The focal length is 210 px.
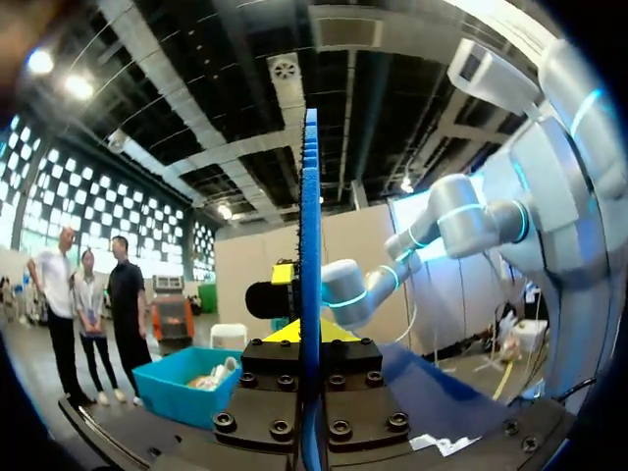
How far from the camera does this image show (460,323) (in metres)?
1.879

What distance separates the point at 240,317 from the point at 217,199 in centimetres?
666.4

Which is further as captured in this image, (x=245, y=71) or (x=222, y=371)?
(x=245, y=71)

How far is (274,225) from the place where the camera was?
7.925 metres

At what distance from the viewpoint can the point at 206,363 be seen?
668 millimetres

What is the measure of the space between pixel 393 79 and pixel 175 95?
5.696 meters

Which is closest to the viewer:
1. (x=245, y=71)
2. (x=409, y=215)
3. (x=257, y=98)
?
(x=409, y=215)

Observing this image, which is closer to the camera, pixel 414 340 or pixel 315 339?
pixel 315 339

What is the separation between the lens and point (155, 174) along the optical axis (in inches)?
225.07

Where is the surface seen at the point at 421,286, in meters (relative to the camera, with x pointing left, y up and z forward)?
(-1.205, -0.504, 2.028)

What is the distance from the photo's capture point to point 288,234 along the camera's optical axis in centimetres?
254.5

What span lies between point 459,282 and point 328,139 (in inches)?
221.53

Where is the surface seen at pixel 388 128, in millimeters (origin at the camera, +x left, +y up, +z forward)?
(-2406, 3562, 5582)

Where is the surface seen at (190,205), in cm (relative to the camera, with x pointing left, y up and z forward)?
(507.6, 145.4, 754.7)

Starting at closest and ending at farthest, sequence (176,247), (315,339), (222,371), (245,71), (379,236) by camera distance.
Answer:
(315,339) → (222,371) → (379,236) → (245,71) → (176,247)

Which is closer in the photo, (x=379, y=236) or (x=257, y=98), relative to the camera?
(x=379, y=236)

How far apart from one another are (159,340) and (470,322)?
4.765 m

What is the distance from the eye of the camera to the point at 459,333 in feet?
6.098

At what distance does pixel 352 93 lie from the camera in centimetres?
460.4

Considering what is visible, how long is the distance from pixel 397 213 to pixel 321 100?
4619mm

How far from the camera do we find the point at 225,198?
7.864 metres

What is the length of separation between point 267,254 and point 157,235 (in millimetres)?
5798

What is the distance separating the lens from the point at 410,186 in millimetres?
7322
